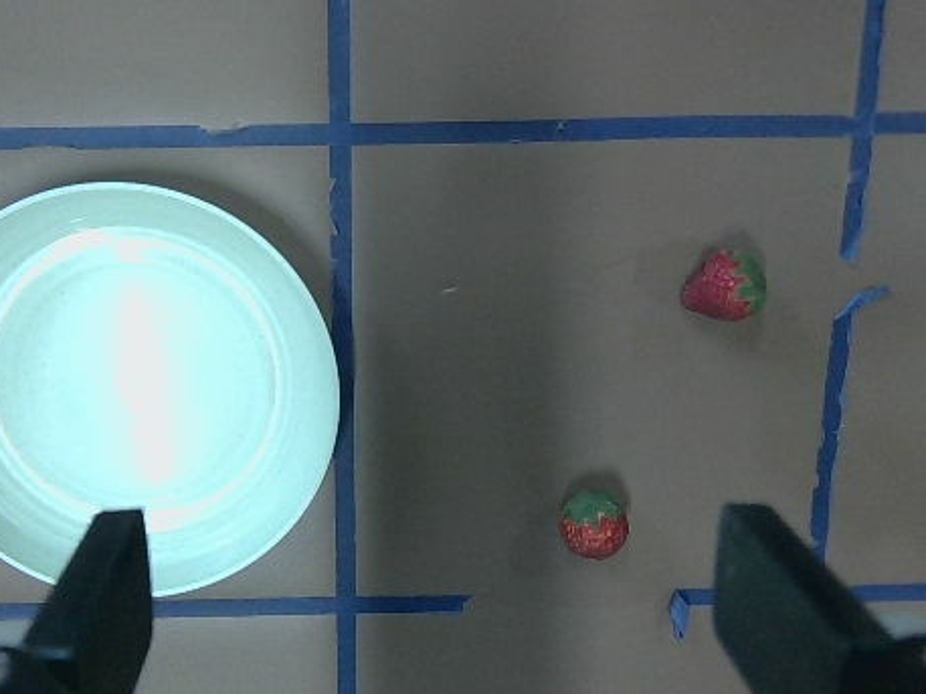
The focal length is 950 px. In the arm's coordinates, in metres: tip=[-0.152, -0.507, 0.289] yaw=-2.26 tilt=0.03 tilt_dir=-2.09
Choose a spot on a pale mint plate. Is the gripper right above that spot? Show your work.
Pale mint plate: pixel (114, 347)
Where the gripper would land: (382, 263)
Error right in the image ≈ -0.126 m
Error up in the image ≈ -0.037 m
Image right, in the arm's axes = (cos(yaw), sin(yaw)) = (cos(-2.26), sin(-2.26)) = (-0.636, -0.772)
Image up, in the arm's axes = (-sin(yaw), cos(yaw)) = (0.772, -0.636)
Move = error right · image right + error up · image up = -0.126 · (-0.636, -0.772) + (-0.037) · (0.772, -0.636) = (0.052, 0.121) m
New position = tip + move = (-0.152, -0.507) + (0.052, 0.121) = (-0.100, -0.386) m
Length of the move = √(0.052² + 0.121²) = 0.132 m
Lined up (within 0.02 m)? 0.132 ≥ 0.02, so no
